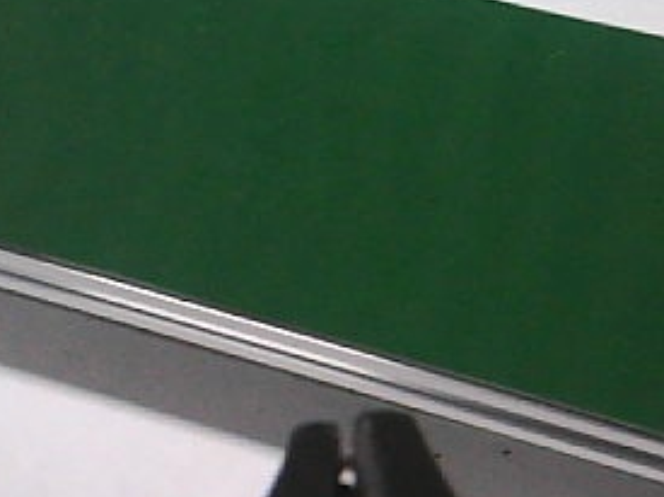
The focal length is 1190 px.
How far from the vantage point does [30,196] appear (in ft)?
1.144

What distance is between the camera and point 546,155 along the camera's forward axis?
0.359m

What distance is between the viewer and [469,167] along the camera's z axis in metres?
0.356

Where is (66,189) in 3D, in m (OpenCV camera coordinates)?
(-0.078, -0.018, 0.351)

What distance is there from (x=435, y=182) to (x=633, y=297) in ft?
0.219

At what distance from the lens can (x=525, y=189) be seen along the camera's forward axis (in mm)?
352

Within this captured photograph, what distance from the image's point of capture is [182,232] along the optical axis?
34.1 centimetres

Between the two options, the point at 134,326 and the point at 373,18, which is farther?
the point at 373,18

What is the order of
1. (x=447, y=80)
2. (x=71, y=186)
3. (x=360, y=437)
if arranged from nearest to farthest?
(x=360, y=437) → (x=71, y=186) → (x=447, y=80)

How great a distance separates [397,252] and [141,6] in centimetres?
13.2

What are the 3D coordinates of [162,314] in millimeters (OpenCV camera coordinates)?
(-47, 18, 332)

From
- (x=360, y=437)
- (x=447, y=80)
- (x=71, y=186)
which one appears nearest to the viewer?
(x=360, y=437)

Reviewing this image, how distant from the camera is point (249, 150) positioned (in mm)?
360

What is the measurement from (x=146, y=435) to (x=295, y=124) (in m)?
0.110

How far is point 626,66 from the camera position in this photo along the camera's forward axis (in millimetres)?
381

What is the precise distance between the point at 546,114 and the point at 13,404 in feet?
0.636

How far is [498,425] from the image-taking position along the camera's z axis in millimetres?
321

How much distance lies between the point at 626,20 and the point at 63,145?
25.6 centimetres

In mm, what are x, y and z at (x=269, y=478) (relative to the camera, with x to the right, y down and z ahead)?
(-19, 71, 373)

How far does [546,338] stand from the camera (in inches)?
12.60

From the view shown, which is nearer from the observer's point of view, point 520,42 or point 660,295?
point 660,295

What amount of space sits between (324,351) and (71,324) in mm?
122

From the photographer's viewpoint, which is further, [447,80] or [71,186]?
[447,80]
